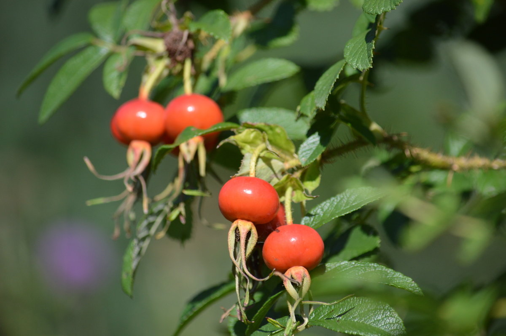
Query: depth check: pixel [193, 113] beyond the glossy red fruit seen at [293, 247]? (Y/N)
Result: Y.
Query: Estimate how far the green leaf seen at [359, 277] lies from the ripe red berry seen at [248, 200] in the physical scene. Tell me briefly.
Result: It's about 4.7 cm.
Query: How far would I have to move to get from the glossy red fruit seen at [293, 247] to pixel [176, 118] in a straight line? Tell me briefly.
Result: ~8.9 cm
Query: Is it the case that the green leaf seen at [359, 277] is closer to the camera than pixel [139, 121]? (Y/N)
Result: Y.
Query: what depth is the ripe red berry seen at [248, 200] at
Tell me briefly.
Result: Somewhere near 24.1 cm.
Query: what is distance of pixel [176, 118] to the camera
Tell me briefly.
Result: Maybe 29.7 cm.
